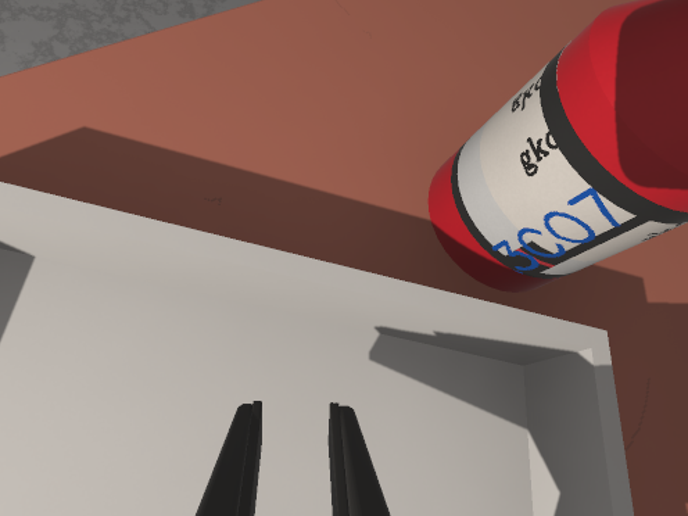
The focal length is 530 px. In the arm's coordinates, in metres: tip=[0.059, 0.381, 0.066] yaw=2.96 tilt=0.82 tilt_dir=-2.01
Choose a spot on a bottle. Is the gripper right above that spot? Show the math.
Bottle: pixel (576, 154)
Where the gripper would land, going straight down: (262, 429)
Gap right in the picture ≈ 0.058 m
Gap up in the picture ≈ 0.057 m
Picture right, in the arm's axes = (cos(yaw), sin(yaw)) = (cos(2.96), sin(2.96)) = (-0.984, 0.181)
Picture up, in the arm's axes = (-sin(yaw), cos(yaw)) = (-0.181, -0.984)
Move = gap right × picture right + gap up × picture up = 0.058 × (-0.984, 0.181) + 0.057 × (-0.181, -0.984) = (-0.067, -0.046) m
Goal = tip + move = (0.059, 0.381) + (-0.067, -0.046) = (-0.008, 0.335) m
Distance to move = √((-0.067)² + (-0.046)²) = 0.081 m
Lined up (within 0.02 m)? 0.081 ≥ 0.02, so no
